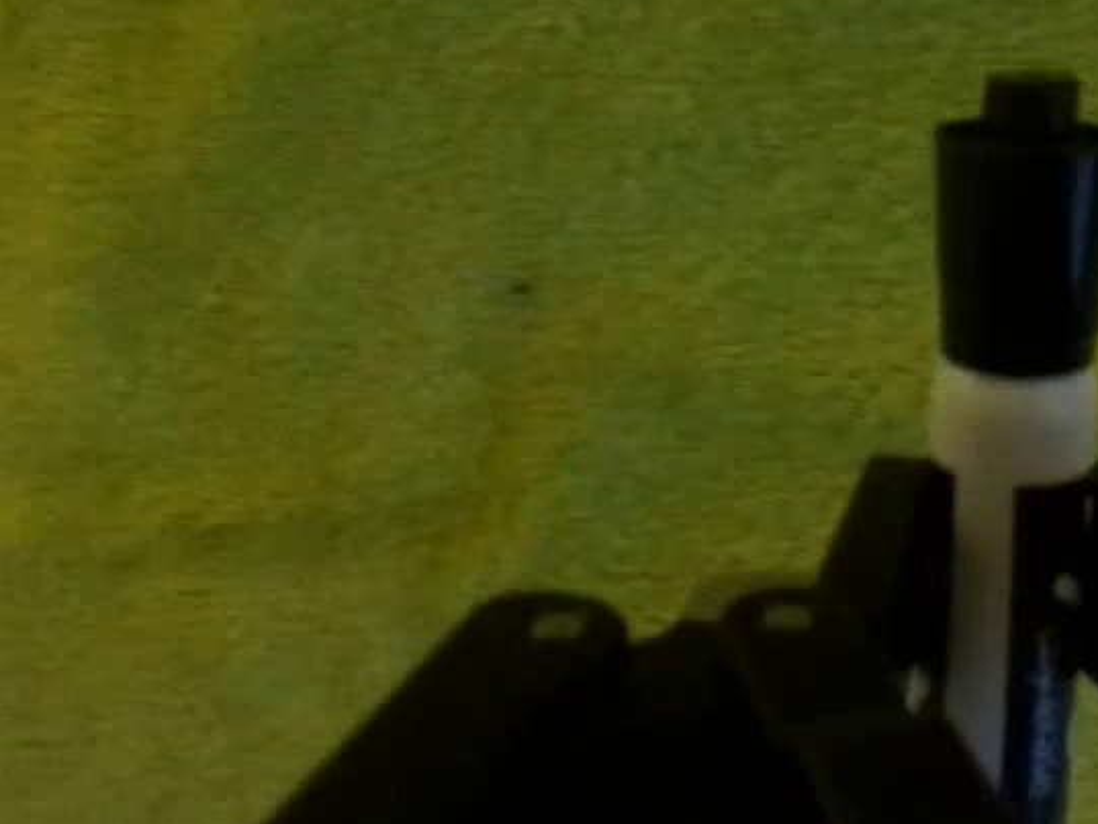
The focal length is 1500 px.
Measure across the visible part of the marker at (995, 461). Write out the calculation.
Actual size: about 1.6 cm
Endpoints: (933, 456), (1085, 470)
Apparent size = sqrt((1085 - 933)^2 + (470 - 456)^2) = 153 px
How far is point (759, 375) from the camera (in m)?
0.24
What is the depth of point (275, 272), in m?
0.25
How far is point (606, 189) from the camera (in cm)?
23.6
